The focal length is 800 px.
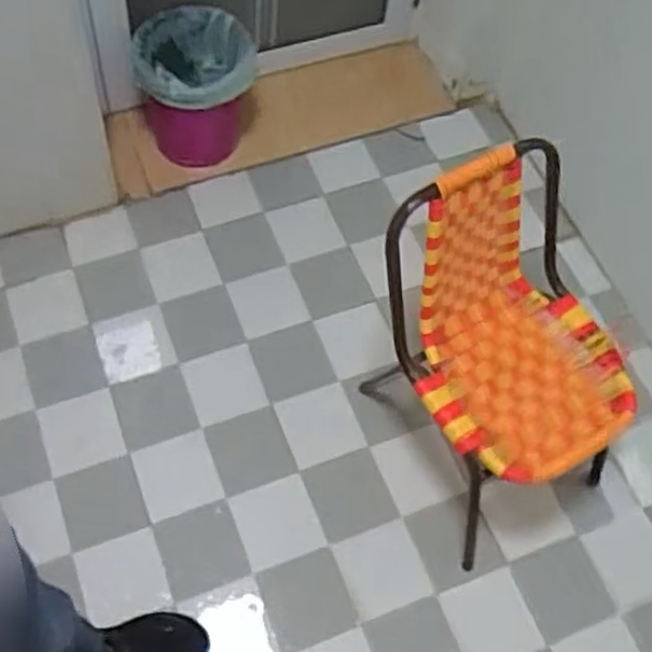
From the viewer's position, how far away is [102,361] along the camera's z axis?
1.670m

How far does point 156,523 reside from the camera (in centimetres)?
155.3

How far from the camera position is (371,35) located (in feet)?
6.914

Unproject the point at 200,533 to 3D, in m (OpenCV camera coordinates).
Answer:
(-0.242, 0.402, 1.548)

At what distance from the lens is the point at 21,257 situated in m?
1.791

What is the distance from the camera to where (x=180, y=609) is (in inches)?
58.21

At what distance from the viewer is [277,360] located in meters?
1.738

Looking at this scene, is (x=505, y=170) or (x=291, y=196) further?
(x=291, y=196)

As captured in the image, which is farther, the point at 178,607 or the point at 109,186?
the point at 109,186

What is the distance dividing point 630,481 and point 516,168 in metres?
0.802

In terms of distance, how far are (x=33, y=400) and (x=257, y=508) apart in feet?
1.697

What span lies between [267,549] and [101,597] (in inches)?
12.62

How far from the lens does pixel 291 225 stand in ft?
6.103

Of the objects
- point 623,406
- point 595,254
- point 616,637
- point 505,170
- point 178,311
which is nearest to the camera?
point 505,170

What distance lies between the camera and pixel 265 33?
225.7 cm

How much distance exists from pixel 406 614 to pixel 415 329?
552mm

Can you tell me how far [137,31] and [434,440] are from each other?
108.8cm

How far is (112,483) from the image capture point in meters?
1.588

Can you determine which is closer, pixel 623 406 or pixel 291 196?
pixel 623 406

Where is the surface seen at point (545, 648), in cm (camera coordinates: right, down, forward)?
(40.5, 59.5, 152.5)

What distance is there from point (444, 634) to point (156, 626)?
0.528 metres

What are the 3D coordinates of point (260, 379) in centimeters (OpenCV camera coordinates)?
(-14.0, 11.4, 170.1)

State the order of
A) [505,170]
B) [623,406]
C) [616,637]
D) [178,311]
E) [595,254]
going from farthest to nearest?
[595,254], [178,311], [616,637], [623,406], [505,170]
